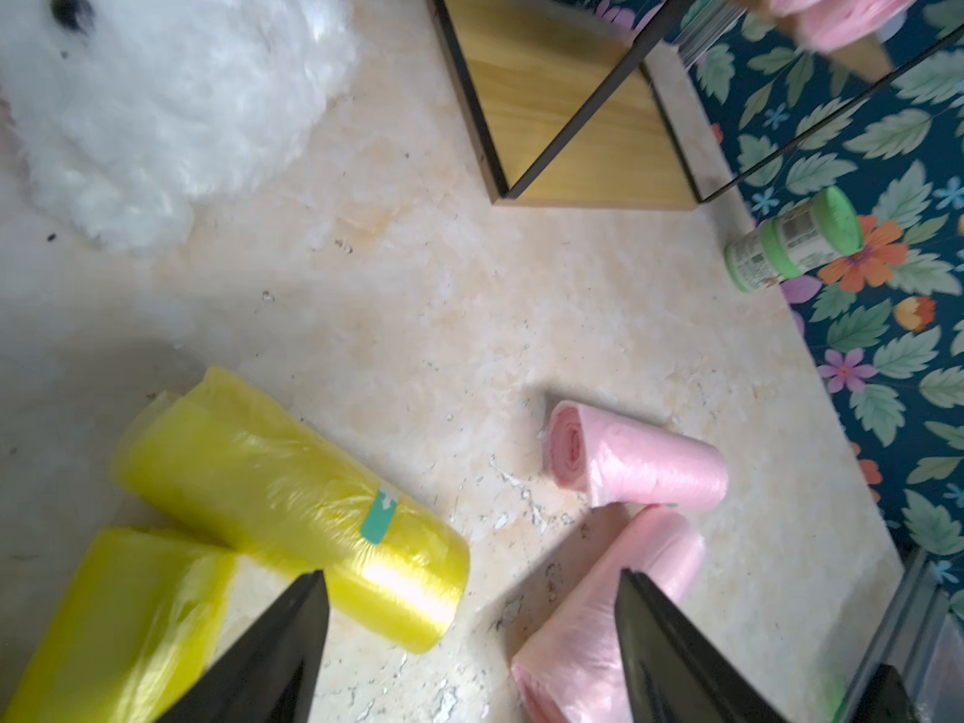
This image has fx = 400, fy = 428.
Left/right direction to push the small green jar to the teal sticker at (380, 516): left.
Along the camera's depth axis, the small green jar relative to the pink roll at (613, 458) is farther.
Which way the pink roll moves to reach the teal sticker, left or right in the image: left.
